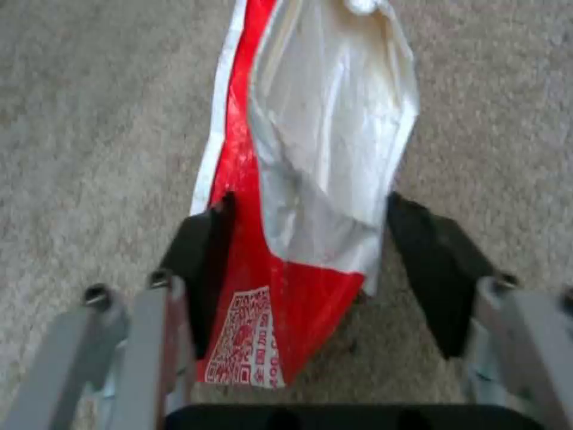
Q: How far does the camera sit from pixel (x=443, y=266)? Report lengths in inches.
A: 3.4 in
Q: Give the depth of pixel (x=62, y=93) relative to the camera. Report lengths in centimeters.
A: 16.8 cm
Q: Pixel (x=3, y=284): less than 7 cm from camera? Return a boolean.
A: false
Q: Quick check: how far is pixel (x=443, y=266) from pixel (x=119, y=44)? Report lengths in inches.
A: 7.4 in
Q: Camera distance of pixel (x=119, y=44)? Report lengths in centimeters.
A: 16.9 cm
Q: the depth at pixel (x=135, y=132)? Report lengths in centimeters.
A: 15.5 cm
